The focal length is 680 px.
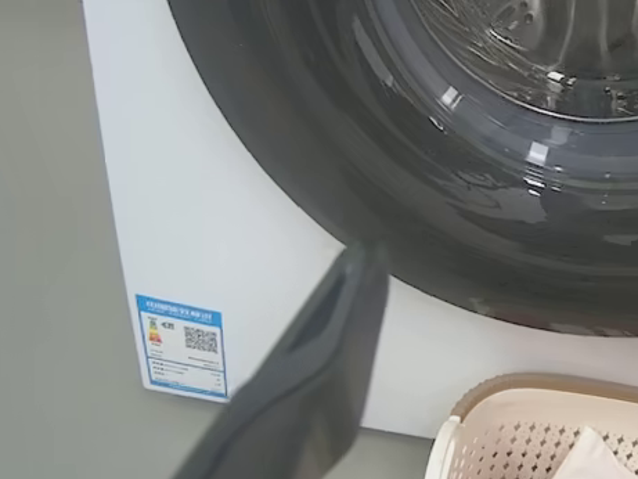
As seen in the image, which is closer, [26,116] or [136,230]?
[136,230]

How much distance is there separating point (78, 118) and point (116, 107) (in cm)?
45.6

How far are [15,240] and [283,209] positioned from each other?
374 millimetres

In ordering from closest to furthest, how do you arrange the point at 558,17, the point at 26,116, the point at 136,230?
the point at 558,17 → the point at 136,230 → the point at 26,116

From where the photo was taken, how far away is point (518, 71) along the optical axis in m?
0.41

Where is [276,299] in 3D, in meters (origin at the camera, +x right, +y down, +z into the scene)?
(-0.029, 0.045, 0.545)

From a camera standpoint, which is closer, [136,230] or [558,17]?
[558,17]

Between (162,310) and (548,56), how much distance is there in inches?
14.09

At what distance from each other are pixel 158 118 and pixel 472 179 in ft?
0.68

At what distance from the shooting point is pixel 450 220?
44.5 centimetres

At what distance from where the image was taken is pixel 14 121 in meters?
0.89

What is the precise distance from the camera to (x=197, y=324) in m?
0.58

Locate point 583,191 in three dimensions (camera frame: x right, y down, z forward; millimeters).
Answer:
(175, -31, 427)

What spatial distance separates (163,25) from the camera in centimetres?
42.7

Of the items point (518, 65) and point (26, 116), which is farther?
point (26, 116)

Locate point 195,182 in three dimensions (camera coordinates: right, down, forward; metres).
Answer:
(-0.080, -0.040, 0.497)

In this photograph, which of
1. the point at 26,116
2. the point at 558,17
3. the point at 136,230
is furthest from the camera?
the point at 26,116

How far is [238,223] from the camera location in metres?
0.51

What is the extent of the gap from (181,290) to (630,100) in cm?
36.3

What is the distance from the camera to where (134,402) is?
0.63 metres

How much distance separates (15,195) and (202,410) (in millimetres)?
330

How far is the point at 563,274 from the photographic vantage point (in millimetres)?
432

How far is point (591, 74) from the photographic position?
0.41m
